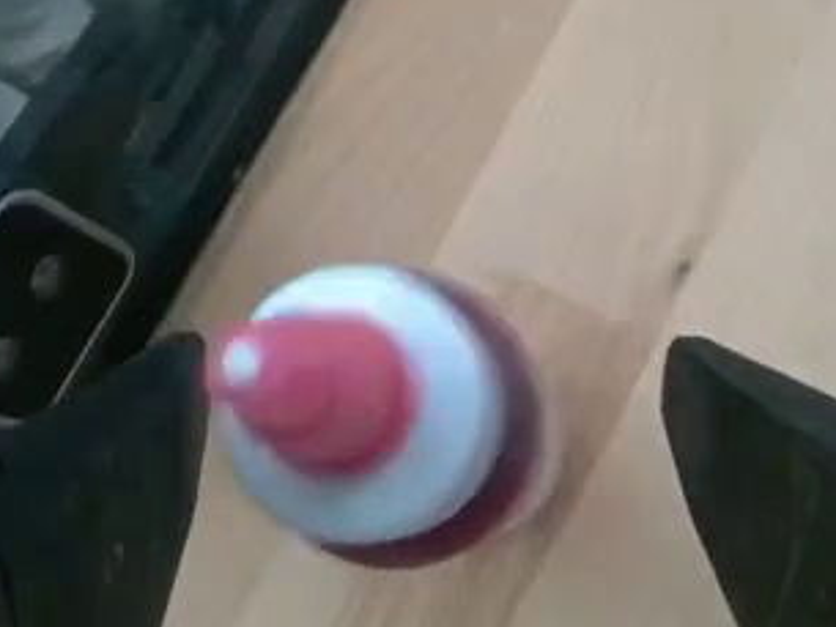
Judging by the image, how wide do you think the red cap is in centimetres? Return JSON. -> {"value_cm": 2.1}
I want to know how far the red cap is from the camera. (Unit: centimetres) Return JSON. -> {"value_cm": 8.8}
